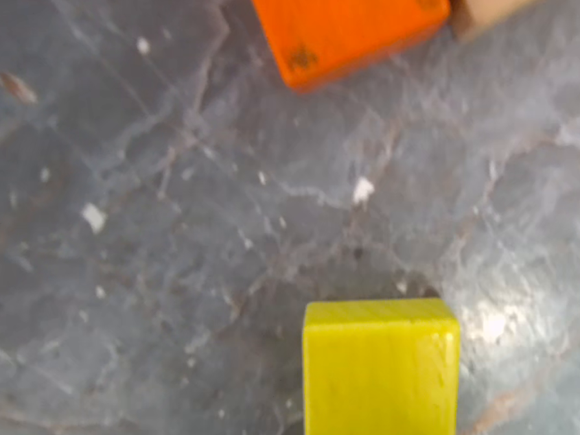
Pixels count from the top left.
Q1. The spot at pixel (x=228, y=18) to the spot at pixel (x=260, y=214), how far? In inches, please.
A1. 1.3 inches

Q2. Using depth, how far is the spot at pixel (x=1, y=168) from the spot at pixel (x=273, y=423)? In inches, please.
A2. 2.8 inches

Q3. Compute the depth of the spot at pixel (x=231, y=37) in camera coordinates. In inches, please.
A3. 3.3 inches

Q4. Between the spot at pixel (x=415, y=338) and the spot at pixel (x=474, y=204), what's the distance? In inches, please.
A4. 1.2 inches

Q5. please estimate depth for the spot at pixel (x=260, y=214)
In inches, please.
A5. 3.5 inches

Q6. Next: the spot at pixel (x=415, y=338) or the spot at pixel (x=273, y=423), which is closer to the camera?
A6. The spot at pixel (x=415, y=338)

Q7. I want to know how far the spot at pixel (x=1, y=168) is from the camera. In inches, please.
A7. 3.7 inches

